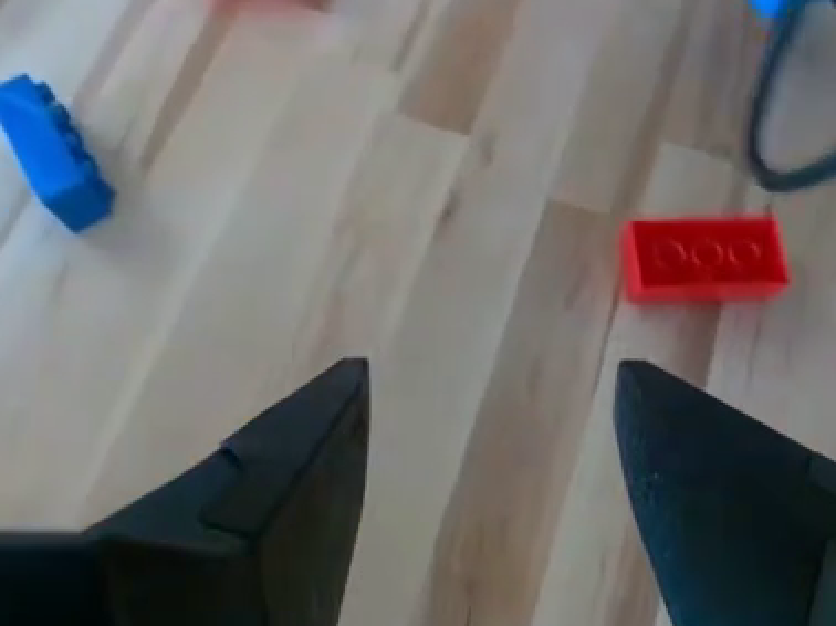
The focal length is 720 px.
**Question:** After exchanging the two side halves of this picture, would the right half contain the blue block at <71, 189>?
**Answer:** yes

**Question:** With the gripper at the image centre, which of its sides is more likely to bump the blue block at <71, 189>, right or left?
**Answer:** left

